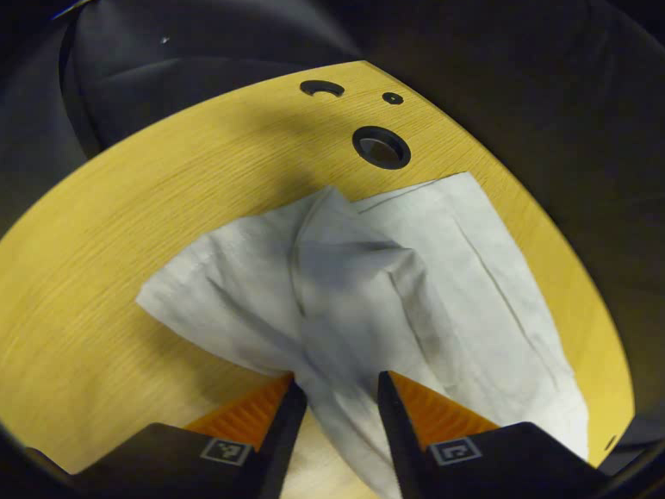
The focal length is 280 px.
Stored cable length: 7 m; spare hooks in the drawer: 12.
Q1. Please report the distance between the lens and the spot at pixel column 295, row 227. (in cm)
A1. 18.0 centimeters

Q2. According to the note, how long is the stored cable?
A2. The stored cable is 7 m long.

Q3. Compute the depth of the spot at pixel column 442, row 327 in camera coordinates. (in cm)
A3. 16.6 centimeters

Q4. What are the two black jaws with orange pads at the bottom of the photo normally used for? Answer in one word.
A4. Gripping

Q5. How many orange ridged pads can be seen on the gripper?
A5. There are two orange ridged pads.

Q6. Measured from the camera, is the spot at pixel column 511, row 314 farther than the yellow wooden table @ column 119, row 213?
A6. yes

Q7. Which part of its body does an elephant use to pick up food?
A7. Its trunk

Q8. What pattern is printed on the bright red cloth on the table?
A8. The cloth is plain white, not red.

